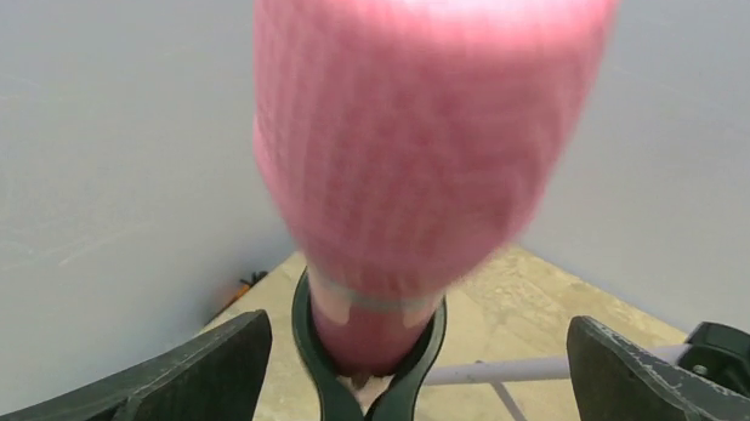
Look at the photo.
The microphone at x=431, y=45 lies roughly 0.10 meters from the fingertips.
